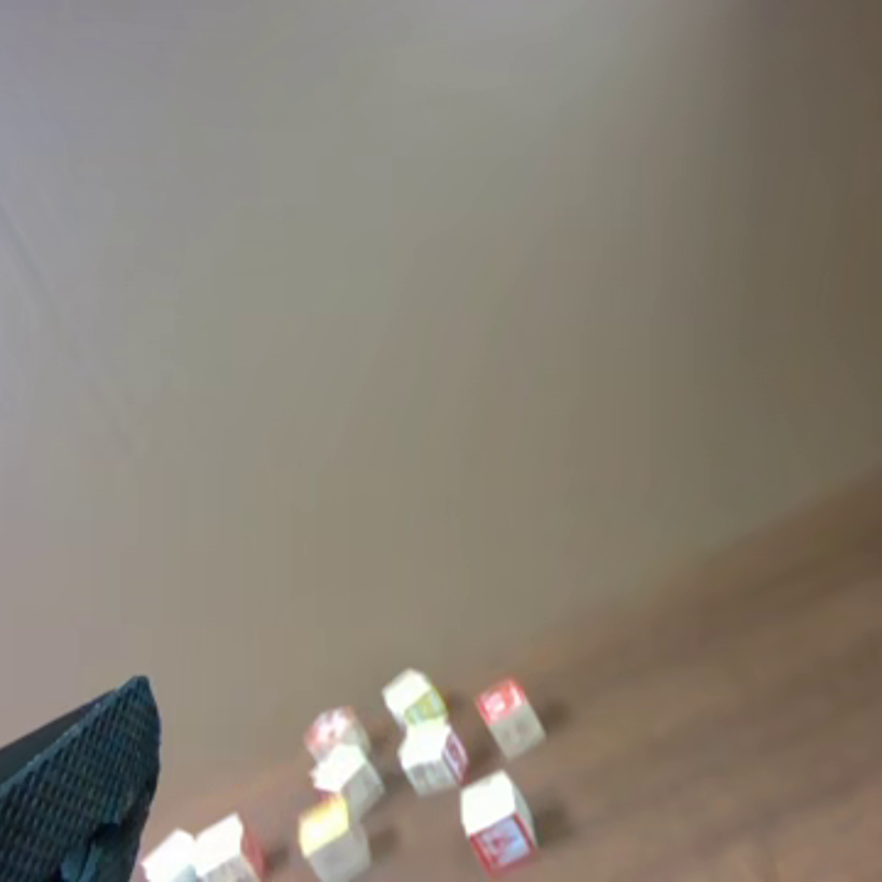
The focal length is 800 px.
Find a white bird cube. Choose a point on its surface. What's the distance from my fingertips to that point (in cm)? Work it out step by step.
Where the fingertips would meet: pixel (539, 730), depth ~ 9.5 cm
White bird cube: pixel (432, 746), depth ~ 51.0 cm
Ahead = object depth - fingertip depth = 51.0 - 9.5 = 41.5 cm
Right of the fingertips ~ -7.0 cm
Down from the fingertips ~ 16.3 cm
Straight-line distance = sqrt(ahead**2 + right**2 + down**2) = sqrt(41.5**2 + (-7.0)**2 + 16.3**2) = 45.1 cm
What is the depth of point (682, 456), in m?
0.630
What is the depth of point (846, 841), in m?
0.343
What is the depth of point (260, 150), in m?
0.549
